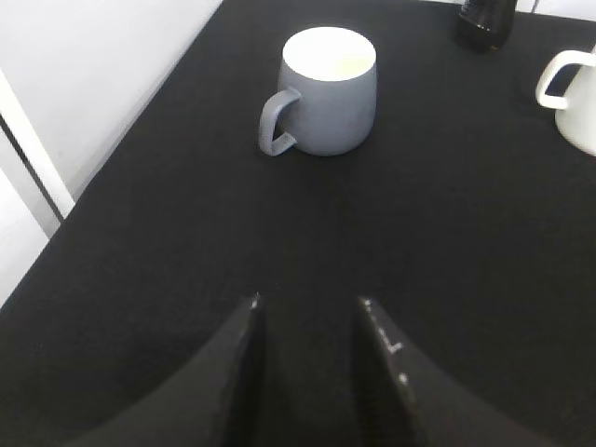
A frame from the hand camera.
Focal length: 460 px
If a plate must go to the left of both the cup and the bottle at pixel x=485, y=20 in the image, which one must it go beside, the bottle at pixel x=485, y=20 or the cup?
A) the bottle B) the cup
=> B
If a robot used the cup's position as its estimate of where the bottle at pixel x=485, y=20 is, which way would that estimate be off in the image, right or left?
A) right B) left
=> B
